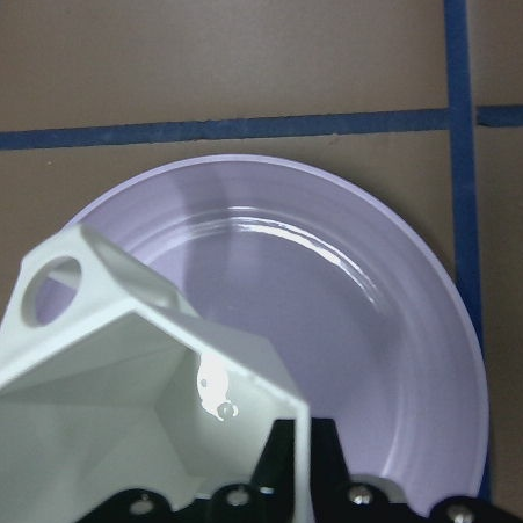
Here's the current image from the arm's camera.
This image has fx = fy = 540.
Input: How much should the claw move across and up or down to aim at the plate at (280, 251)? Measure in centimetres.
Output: left: 0.4, up: 5.0
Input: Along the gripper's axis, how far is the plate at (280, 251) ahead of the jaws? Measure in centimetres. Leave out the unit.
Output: 8.0
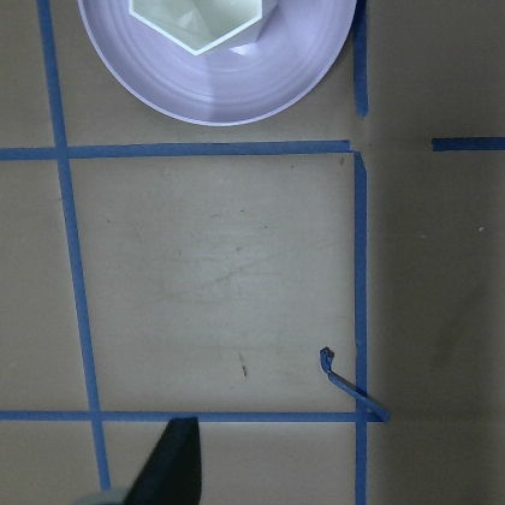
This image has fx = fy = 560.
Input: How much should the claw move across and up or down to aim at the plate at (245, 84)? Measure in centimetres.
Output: left: 7.7, up: 13.3
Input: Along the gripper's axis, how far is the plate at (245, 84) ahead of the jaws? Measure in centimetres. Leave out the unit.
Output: 27.7
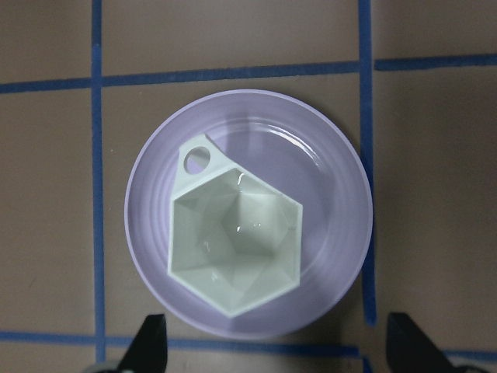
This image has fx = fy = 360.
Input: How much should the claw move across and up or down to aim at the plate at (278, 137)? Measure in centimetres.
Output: right: 1.1, up: 8.4
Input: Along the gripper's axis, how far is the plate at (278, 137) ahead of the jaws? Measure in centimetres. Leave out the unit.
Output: 14.8
